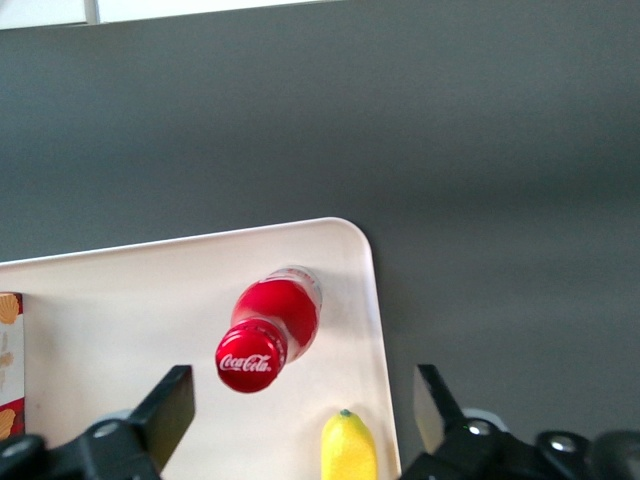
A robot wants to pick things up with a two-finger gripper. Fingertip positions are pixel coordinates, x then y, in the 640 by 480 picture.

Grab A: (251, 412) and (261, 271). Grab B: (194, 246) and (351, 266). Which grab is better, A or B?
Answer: A

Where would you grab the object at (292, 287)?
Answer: [[224, 302], [311, 364]]

